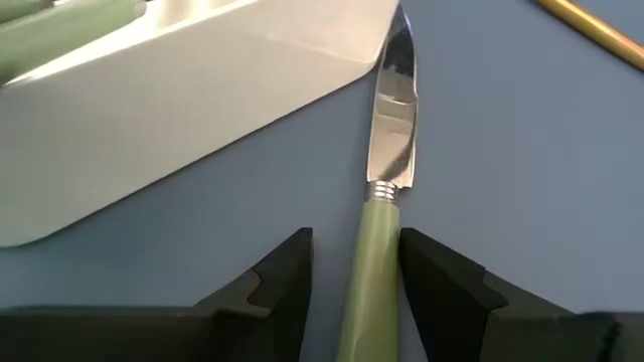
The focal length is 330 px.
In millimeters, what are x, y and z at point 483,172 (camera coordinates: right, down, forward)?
(61, -5, 125)

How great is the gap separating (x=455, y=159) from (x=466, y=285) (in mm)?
71

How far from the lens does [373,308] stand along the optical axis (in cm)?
9.1

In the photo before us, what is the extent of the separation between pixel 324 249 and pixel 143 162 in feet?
0.218

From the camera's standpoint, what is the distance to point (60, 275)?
0.102m

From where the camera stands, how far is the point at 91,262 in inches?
4.11

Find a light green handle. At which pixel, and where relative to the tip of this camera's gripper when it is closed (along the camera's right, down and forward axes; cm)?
(367, 252), offset (0.3, 0.2, -1.1)

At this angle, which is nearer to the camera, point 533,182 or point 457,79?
point 533,182

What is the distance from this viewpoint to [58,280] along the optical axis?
0.101m

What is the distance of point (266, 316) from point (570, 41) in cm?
19.7

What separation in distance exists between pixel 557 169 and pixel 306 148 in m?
0.099

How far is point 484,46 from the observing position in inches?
6.29

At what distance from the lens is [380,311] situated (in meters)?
0.091

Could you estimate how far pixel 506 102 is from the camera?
5.63 inches

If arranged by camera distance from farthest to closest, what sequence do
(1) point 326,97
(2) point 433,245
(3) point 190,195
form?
(1) point 326,97 → (3) point 190,195 → (2) point 433,245

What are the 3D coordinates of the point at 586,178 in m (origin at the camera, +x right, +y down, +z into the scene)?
(0.102, -0.002, 0.126)

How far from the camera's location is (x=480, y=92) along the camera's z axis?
145 mm

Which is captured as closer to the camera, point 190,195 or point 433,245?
point 433,245
